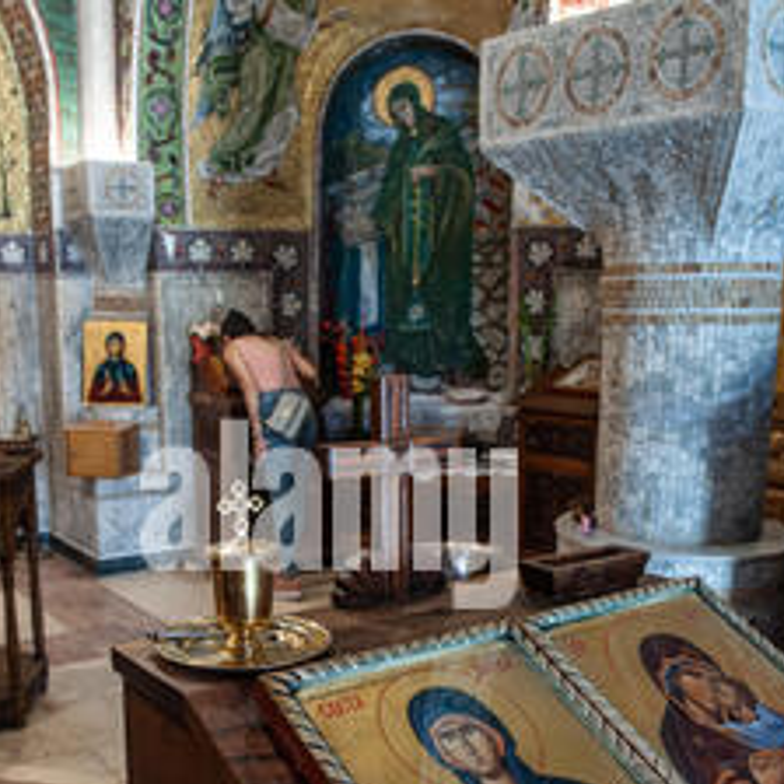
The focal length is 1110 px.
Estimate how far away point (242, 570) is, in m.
1.613
